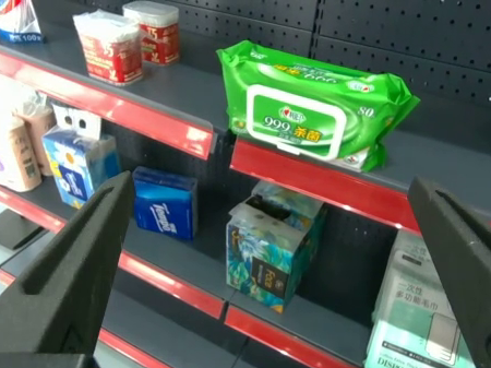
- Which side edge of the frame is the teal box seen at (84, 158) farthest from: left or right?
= right
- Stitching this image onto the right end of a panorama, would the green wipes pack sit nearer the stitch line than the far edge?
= no
